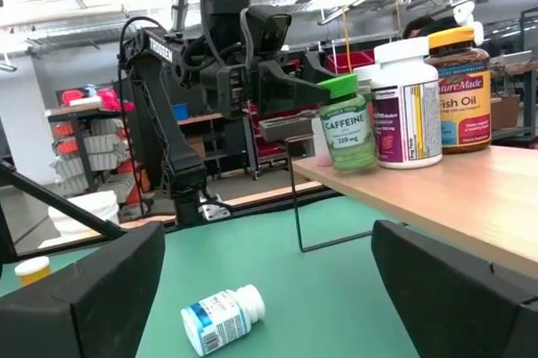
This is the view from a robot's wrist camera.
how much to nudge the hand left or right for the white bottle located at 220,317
Left by 1.0 in
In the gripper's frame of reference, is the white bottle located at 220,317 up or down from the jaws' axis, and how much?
Down by 7.9 in
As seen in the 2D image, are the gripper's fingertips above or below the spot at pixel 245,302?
Above
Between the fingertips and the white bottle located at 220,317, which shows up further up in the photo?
The fingertips
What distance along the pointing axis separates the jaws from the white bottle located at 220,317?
6.8 in
